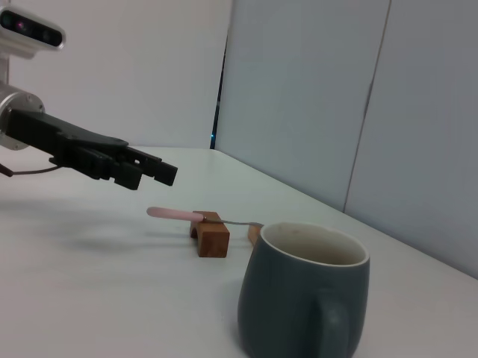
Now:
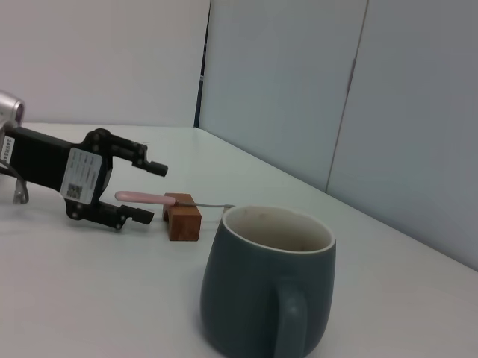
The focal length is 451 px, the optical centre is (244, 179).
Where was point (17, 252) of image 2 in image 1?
[57, 266]
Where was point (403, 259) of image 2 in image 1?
[425, 277]
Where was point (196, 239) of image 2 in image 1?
[224, 256]
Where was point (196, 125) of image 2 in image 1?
[212, 147]
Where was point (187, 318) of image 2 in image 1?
[223, 330]
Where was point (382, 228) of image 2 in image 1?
[402, 247]
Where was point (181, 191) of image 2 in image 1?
[207, 210]
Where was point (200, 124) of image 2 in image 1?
[216, 145]
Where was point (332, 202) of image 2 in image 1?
[351, 222]
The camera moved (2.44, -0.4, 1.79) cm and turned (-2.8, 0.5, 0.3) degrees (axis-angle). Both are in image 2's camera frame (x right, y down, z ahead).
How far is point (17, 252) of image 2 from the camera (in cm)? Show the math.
Match in image 1: (57, 266)
Lens distortion: small
Corrected for the turn = (57, 266) rotated by (2.8, -0.5, -0.3) degrees = (54, 245)
Parallax in x = 54 − 17 = 37 px
Pixels from centre = 54 − 244 = -190 px
Depth = (focal length × move right − pixels from centre × move ahead) / parallax = (451 × 2.44 − (-190) × 1.79) / 37 = (1100.44 − (-340.1)) / 37 = 1440.54 / 37 = 38.9 cm
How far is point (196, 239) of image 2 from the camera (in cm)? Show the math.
Match in image 1: (224, 256)
Lens distortion: small
Corrected for the turn = (224, 256) rotated by (2.8, -0.5, -0.3) degrees = (221, 234)
Parallax in x = 221 − 196 = 25 px
Pixels from centre = 221 − 244 = -23 px
Depth = (focal length × move right − pixels from centre × move ahead) / parallax = (451 × 2.44 − (-23) × 1.79) / 25 = (1100.44 − (-41.17)) / 25 = 1141.61 / 25 = 45.7 cm
